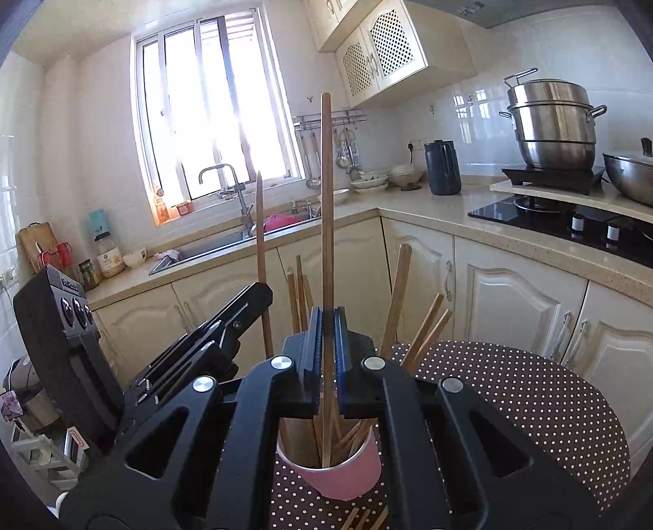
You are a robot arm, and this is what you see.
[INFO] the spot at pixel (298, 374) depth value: 7.8 centimetres.
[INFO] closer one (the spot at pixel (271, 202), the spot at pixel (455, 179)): The spot at pixel (455, 179).
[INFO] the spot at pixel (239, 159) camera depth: 128.4 centimetres.
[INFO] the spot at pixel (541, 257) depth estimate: 35.4 centimetres.
